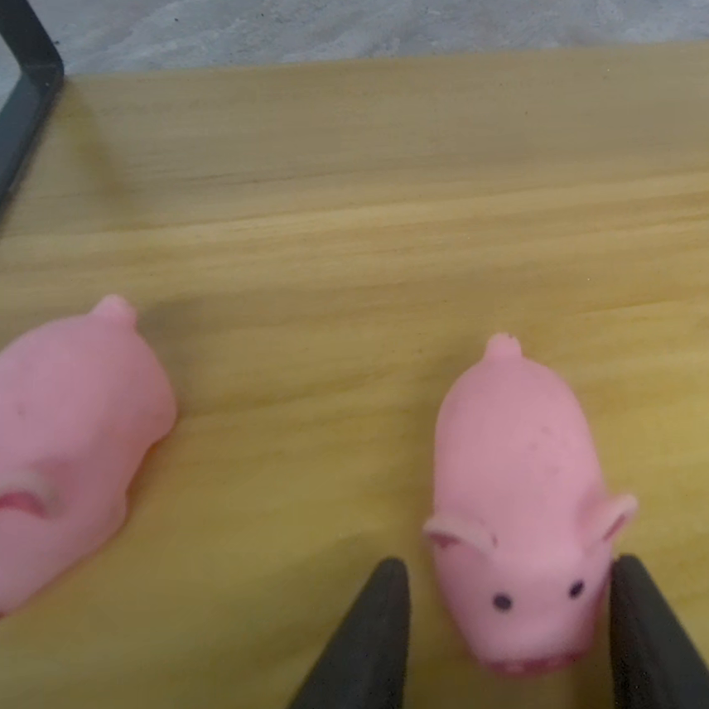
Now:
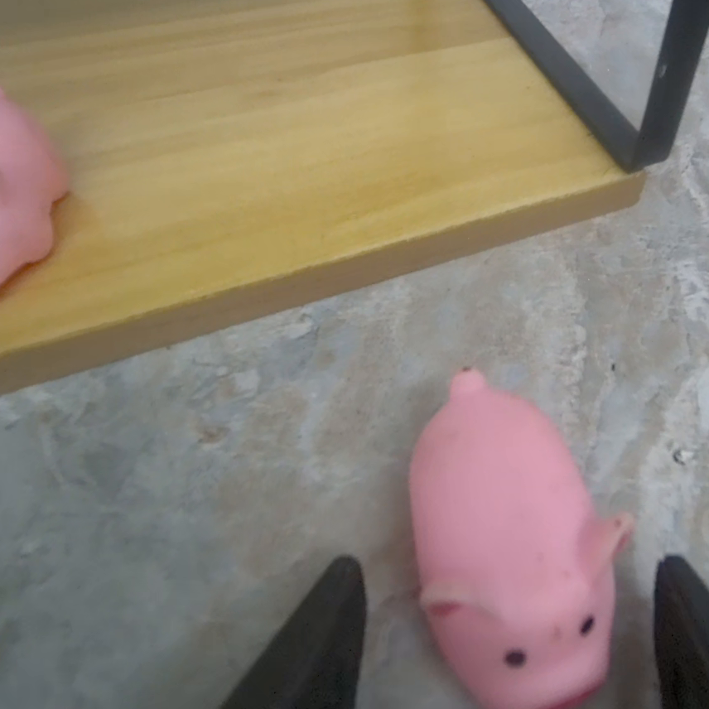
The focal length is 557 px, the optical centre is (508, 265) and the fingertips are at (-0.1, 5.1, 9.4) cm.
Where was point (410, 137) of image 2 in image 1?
out of view
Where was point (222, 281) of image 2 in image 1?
out of view
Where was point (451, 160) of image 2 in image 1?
out of view
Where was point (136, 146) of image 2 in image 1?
[603, 386]
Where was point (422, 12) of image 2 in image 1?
out of view
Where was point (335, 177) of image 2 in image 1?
out of view
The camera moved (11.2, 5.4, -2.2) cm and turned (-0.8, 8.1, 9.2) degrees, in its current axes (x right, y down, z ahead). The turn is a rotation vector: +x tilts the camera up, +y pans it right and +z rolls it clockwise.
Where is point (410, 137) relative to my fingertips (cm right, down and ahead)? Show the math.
Match in image 1: out of view, so can't triangulate
Depth ≈ 16.4 cm
Right of the camera ≈ -2.9 cm
Down from the camera ≈ -3.5 cm
Offset = (right, down, depth) - fingertips = (-2.9, -3.5, 16.4) - (-0.1, 5.1, 9.4) = (-2.8, -8.6, 7.0) cm
Is that point where the fingertips would close? no
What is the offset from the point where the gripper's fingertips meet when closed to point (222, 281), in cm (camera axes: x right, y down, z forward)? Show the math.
Match in image 1: out of view, so can't triangulate
Depth ≈ 12.9 cm
Right of the camera = (x - centre x) * depth / focal length = (222 - 508) * 12.9 / 557 = -6.6 cm
Down from the camera = (y - centre y) * depth / focal length = (281 - 265) * 12.9 / 557 = 0.4 cm
Offset = (right, down, depth) - fingertips = (-6.6, 0.4, 12.9) - (-0.1, 5.1, 9.4) = (-6.5, -4.7, 3.5) cm
Is that point where the fingertips would close? no
